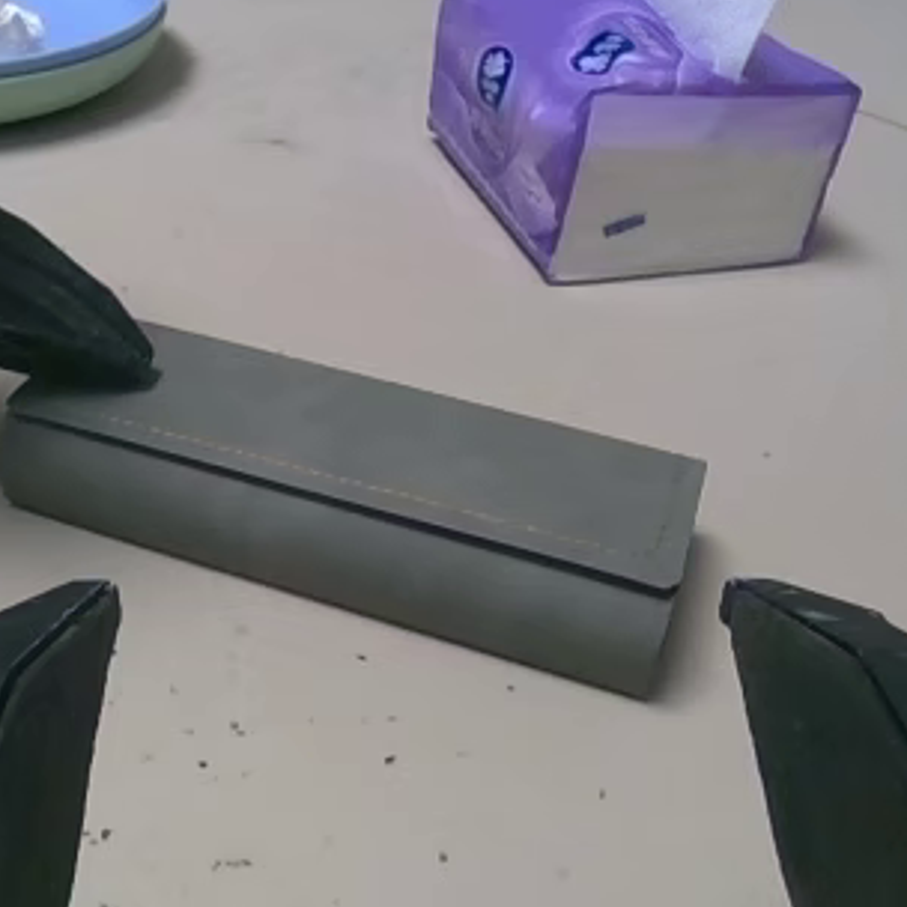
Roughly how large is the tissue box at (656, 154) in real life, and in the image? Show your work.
Real span ~ 14.2 cm
Edge pixels: (434, 76), (816, 211)
Span in the image = sqrt((816 - 434)**2 + (211 - 76)**2) = 405 px
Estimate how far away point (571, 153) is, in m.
0.348
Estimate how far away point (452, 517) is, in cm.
24.0
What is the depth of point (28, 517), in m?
0.272
